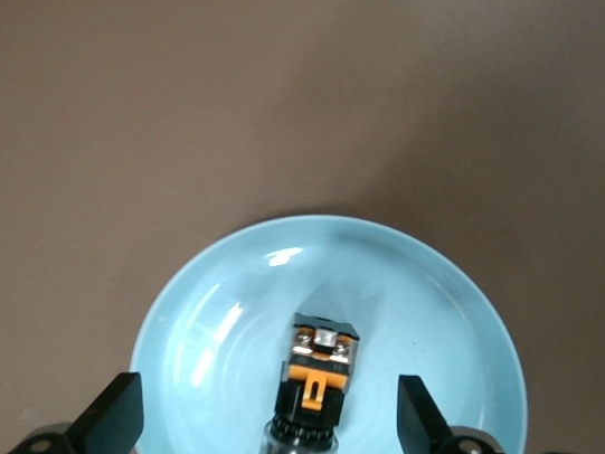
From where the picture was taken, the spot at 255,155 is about 21 cm away.
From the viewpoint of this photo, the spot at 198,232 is 22 cm away.
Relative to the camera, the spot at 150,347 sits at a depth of 21 cm.
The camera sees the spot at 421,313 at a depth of 20 cm.
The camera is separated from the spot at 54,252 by 23 cm.
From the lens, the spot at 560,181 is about 20 cm away.
